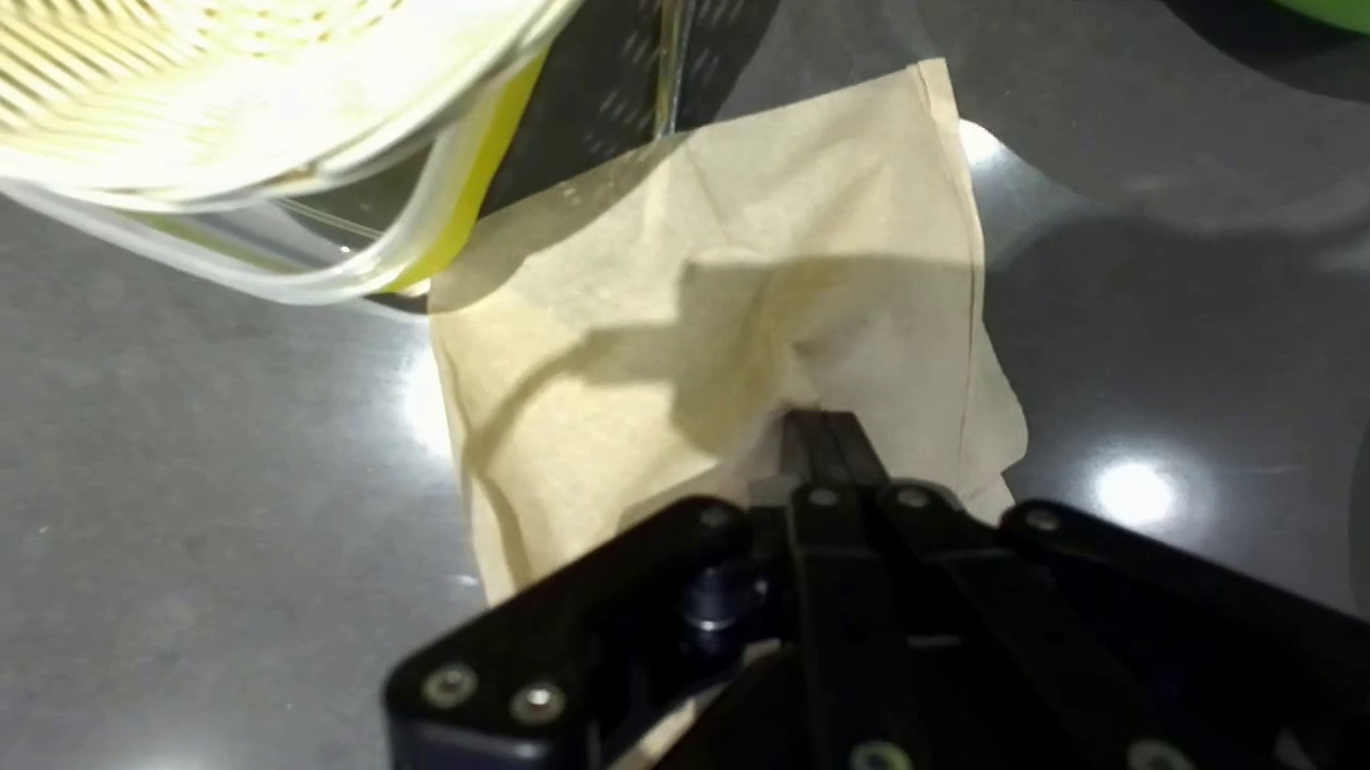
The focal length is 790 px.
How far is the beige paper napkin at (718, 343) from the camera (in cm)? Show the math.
Actual span: about 15.6 cm
Opposite edges: (447, 402), (982, 286)
Span in pixels = sqrt((982 - 447)^2 + (402 - 286)^2) = 547 px
Depth = focal length * actual span / span in pixels = 790 * 15.6 / 547 = 22.5 cm
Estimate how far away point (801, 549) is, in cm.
10.7
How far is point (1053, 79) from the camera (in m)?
0.238
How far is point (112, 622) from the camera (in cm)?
22.6
